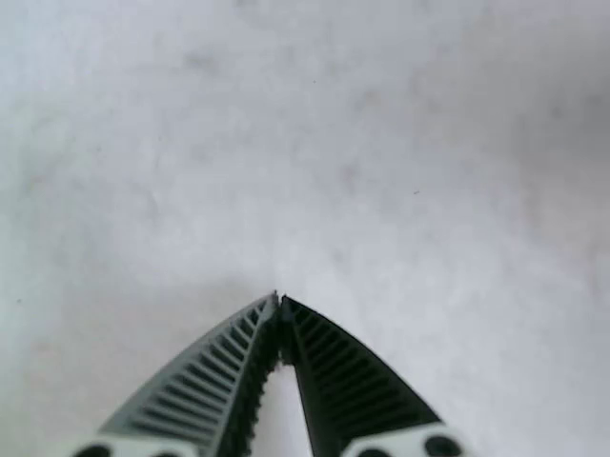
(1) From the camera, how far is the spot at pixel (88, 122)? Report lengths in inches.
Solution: 6.2 inches
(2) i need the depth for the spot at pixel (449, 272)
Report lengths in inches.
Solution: 5.3 inches
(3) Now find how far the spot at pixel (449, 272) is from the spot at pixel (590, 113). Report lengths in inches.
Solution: 2.7 inches
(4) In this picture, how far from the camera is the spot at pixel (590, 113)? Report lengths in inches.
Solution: 5.5 inches
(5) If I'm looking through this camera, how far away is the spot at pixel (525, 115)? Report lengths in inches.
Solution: 5.6 inches
